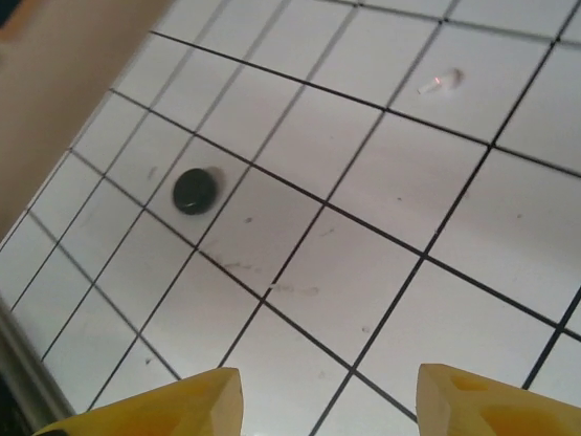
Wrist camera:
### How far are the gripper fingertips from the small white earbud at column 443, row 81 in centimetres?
32.6 centimetres.

